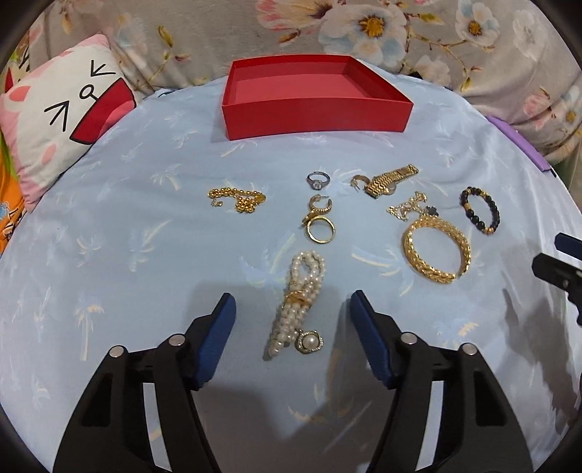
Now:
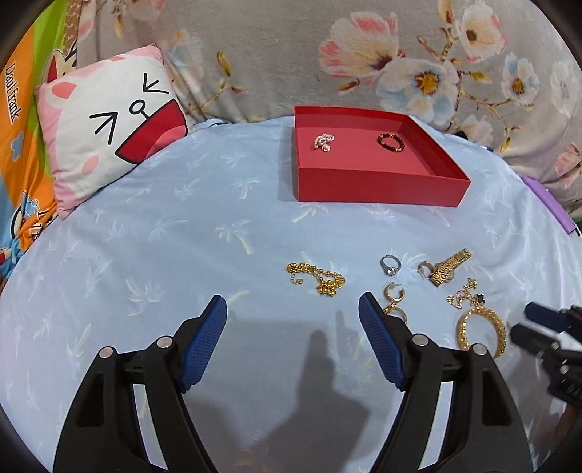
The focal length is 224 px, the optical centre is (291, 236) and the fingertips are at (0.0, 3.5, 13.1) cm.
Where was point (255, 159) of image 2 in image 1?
[195, 114]
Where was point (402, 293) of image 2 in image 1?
[329, 204]
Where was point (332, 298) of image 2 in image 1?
[250, 215]
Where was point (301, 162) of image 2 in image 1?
[228, 101]
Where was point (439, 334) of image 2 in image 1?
[380, 245]
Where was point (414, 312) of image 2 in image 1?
[345, 222]
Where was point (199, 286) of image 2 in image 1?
[132, 226]
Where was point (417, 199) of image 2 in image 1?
[354, 124]
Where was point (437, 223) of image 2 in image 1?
[377, 143]
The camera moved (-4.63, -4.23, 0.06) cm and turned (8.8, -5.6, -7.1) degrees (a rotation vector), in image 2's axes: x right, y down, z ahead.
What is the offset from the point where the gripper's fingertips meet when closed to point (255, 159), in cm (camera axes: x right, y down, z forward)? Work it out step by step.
In image 1: (195, 114)
Lens distortion: too large to triangulate
Estimated depth: about 33.9 cm
Right of the camera: about -5.6 cm
Down from the camera: about -12.2 cm
From the fingertips = (right, down, depth) - fingertips = (-5.6, -12.2, 33.9) - (0.0, 3.5, 13.1) = (-5.6, -15.7, 20.8) cm
Between the fingers? no
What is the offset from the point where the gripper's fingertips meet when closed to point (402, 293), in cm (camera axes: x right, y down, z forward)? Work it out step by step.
In image 1: (329, 204)
Lens distortion: too large to triangulate
Estimated depth: about 17.0 cm
Right of the camera: about 9.5 cm
Down from the camera: about 4.9 cm
From the fingertips = (right, down, depth) - fingertips = (9.5, 4.9, 17.0) - (0.0, 3.5, 13.1) = (9.5, 1.4, 3.9) cm
Between the fingers? no
